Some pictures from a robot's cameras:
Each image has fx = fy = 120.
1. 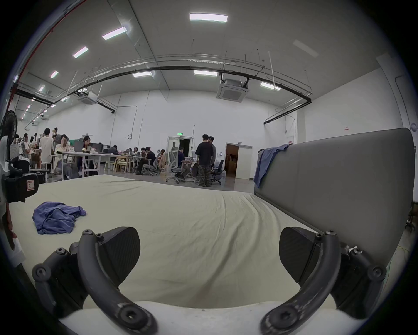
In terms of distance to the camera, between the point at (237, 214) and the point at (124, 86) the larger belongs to the point at (124, 86).
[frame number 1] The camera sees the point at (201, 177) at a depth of 13.0 feet.
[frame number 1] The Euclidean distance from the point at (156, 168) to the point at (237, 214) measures 15.7 feet.
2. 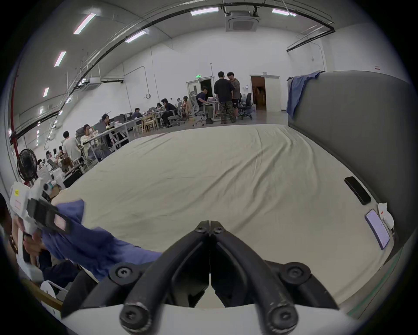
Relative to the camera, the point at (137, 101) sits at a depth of 22.1 feet.
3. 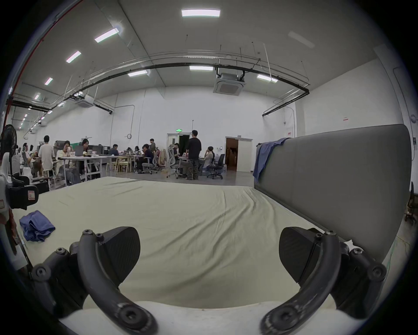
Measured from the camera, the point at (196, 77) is 19.2 feet away.
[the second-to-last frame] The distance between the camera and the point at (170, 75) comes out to 18.9 feet.
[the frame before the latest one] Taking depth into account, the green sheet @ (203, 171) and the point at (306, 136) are 2.9 feet apart.
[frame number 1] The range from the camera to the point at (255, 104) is 23.8 feet.
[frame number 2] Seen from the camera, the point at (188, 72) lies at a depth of 18.3 feet.
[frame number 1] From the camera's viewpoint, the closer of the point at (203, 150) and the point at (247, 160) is the point at (203, 150).
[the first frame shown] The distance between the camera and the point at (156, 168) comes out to 16.0 feet.
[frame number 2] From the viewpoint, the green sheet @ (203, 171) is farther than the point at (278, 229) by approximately 1.0 feet.
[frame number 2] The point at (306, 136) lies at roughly 2.5 feet from the camera.
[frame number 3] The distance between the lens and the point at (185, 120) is 23.2 feet.
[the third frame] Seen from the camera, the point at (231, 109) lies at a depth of 23.3 feet.
